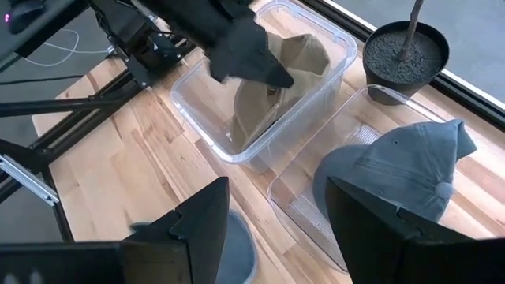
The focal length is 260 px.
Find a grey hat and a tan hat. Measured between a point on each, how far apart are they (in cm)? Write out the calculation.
Grey hat: at (400, 168), depth: about 30.7 cm
Tan hat: at (276, 101), depth: about 36.8 cm
Offset in the image plane: about 17.1 cm
Depth offset = 36.8 - 30.7 = 6.1 cm
Straight-line distance = sqrt(offset in the image plane^2 + depth offset^2) = sqrt(17.1^2 + 6.1^2) = 18.2 cm
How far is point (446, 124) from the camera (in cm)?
28.4
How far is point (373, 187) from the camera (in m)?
0.319
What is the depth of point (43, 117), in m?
0.674
